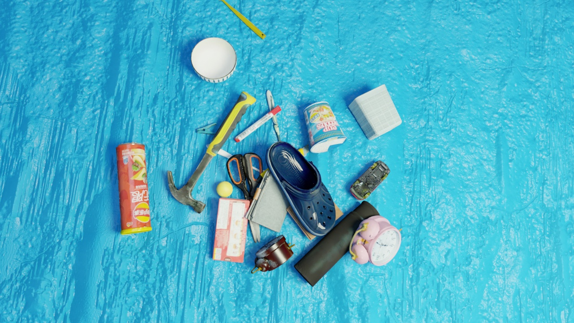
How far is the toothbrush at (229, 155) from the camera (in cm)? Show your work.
Edge pixels: (218, 151), (260, 171)
Real size across the line of sight: about 11.8 cm
Size in pixels = sqrt((260 - 218)^2 + (171 - 151)^2) = 47 px
Focal length: about 410 px
Distance from the camera = focal length * real size / size in pixels = 410 * 11.8 / 47 = 102.9 cm
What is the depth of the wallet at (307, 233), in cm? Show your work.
Edge pixels: (301, 230), (335, 203)
Real size across the line of sight: about 11.0 cm
Size in pixels = sqrt((335 - 301)^2 + (230 - 203)^2) = 43 px
Distance from the camera = focal length * real size / size in pixels = 410 * 11.0 / 43 = 104.9 cm
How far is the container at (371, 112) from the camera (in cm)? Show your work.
Edge pixels: (365, 92), (385, 133)
Real size across the line of sight: about 11.8 cm
Size in pixels = sqrt((385 - 365)^2 + (133 - 92)^2) = 46 px
Distance from the camera = focal length * real size / size in pixels = 410 * 11.8 / 46 = 105.2 cm
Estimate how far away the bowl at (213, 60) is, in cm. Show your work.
Edge pixels: (191, 60), (236, 60)
Real size across the line of sight: about 12.0 cm
Size in pixels = 236 - 191 = 45 px
Distance from the camera = focal length * real size / size in pixels = 410 * 12.0 / 45 = 109.3 cm
